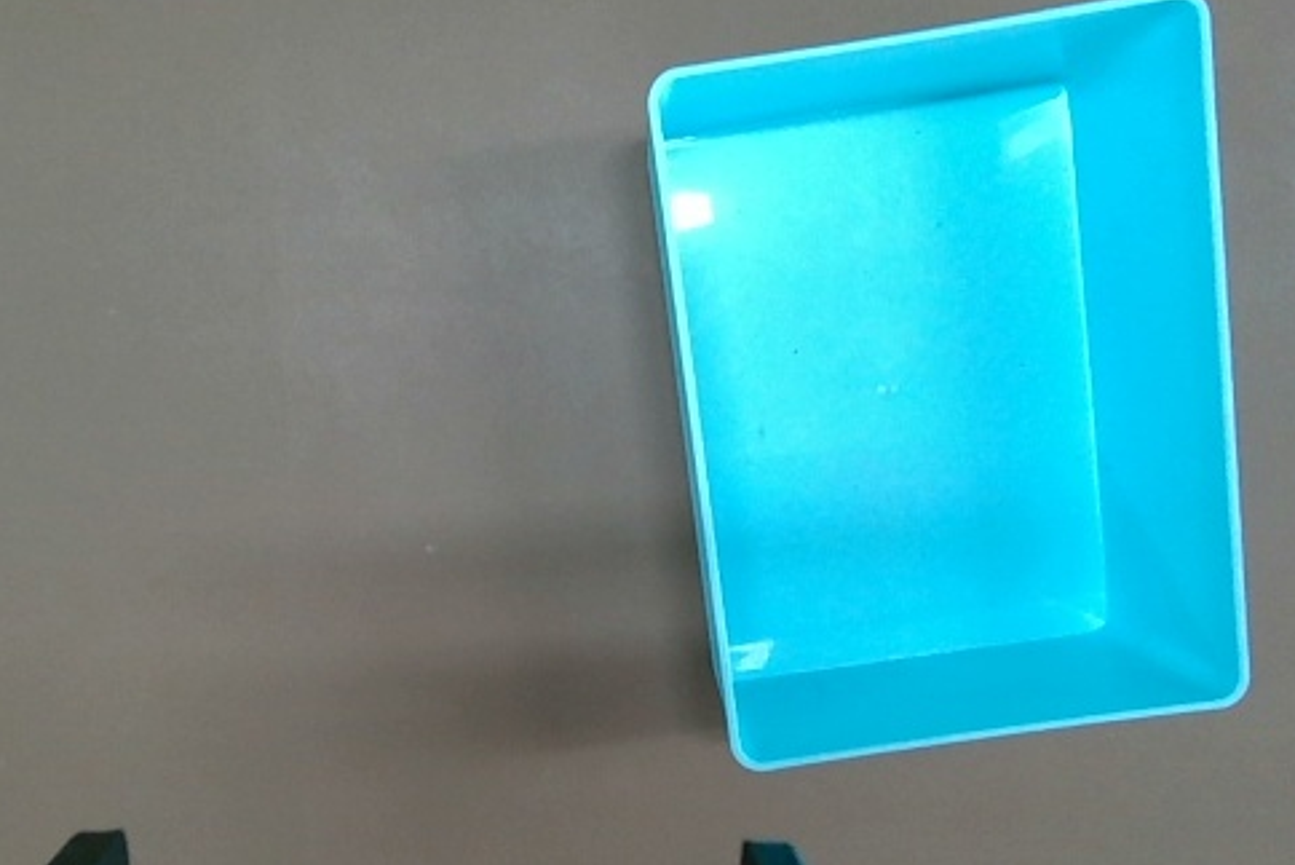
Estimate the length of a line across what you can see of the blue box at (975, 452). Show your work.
Physical span ≈ 32.3 cm
Opposite edges: (923, 33), (1010, 731)
Span in the image = sqrt((1010 - 923)^2 + (731 - 33)^2) = 703 px
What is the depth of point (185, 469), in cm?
57.6
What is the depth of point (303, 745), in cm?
59.5
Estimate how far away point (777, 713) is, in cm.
54.1
